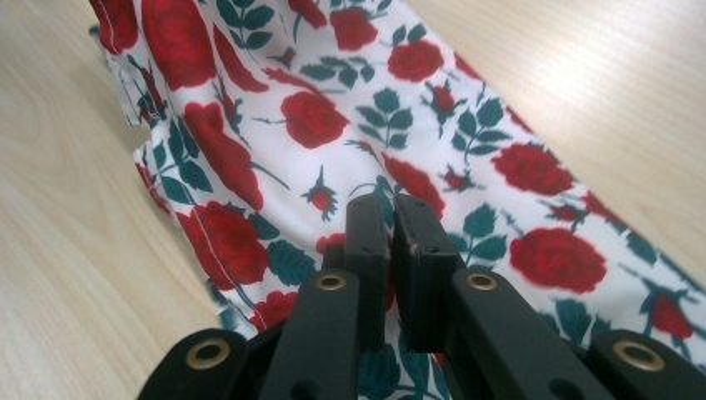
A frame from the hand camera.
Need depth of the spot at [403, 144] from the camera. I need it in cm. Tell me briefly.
Roughly 18.1 cm from the viewpoint.
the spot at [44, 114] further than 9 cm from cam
Yes.
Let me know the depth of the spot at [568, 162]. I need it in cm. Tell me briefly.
19.2 cm, roughly.
